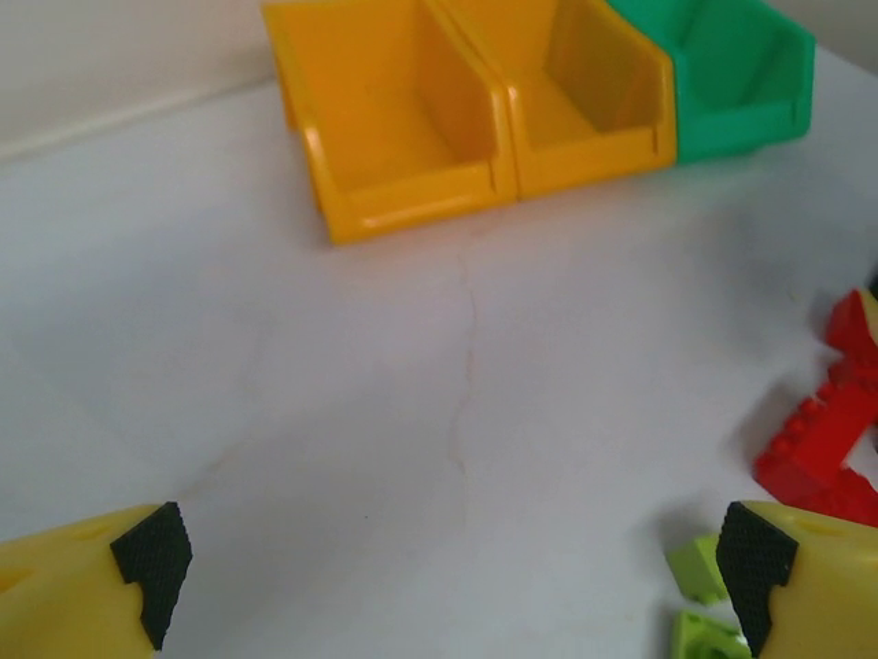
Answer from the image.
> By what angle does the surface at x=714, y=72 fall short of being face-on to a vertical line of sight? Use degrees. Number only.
86
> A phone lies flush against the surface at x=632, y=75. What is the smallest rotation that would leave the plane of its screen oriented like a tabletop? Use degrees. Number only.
89
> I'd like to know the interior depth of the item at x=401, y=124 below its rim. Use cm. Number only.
7.4
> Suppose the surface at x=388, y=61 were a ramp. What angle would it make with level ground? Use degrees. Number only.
88
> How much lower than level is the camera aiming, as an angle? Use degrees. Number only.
55
